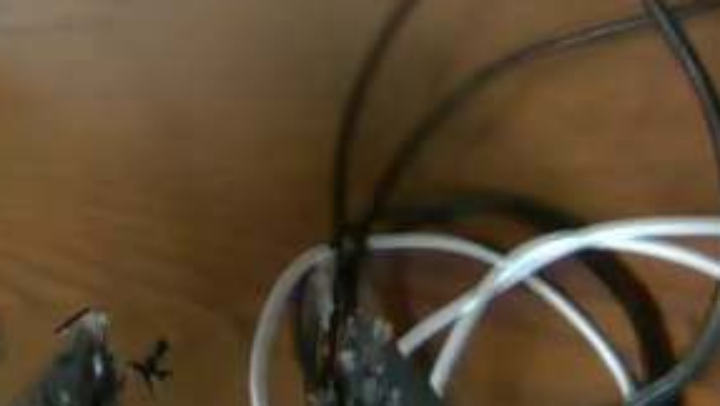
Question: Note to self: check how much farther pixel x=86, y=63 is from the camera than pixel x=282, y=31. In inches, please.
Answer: 4.4

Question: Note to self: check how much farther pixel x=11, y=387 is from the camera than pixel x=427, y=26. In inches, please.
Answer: 2.4

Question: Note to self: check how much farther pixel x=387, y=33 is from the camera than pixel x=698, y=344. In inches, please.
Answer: 4.9

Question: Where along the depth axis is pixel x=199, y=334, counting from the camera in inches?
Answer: 14.3

